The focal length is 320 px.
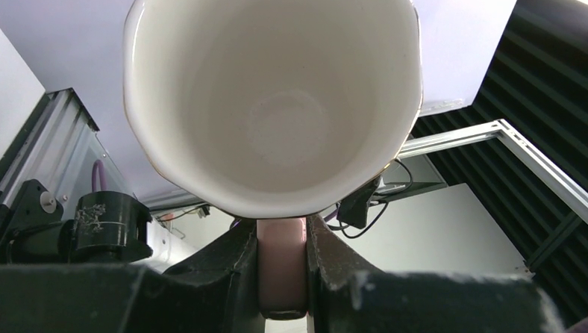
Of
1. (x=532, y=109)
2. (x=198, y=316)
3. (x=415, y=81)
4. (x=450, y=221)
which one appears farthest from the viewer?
(x=450, y=221)

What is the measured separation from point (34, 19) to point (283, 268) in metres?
0.582

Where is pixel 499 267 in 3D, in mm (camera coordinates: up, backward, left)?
(-752, -2348, -1529)

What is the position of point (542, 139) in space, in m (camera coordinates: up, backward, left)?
(0.169, -2.014, -1.584)

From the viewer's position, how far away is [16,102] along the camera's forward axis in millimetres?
428

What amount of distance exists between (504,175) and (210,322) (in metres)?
2.904

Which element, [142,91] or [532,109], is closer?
[142,91]

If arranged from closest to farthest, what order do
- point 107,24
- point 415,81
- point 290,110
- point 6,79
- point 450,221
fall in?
point 415,81 < point 290,110 < point 6,79 < point 107,24 < point 450,221

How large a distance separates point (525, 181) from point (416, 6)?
218.0 cm

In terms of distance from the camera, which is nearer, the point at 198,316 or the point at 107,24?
the point at 198,316

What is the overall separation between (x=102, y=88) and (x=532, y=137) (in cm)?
243.5

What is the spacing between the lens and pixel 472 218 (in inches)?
103.04

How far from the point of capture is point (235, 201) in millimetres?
84

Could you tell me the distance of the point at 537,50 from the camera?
1916 millimetres

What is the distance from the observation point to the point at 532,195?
2.285m

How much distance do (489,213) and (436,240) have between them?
0.575 m

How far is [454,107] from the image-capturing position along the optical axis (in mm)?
912

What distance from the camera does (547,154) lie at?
2001 millimetres

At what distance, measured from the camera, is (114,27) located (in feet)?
1.656

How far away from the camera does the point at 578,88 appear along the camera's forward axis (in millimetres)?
1727

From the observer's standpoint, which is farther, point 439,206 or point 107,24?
point 439,206

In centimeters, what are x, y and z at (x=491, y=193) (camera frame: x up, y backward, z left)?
(-22.0, -264.5, -164.4)

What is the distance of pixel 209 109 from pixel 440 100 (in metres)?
0.886
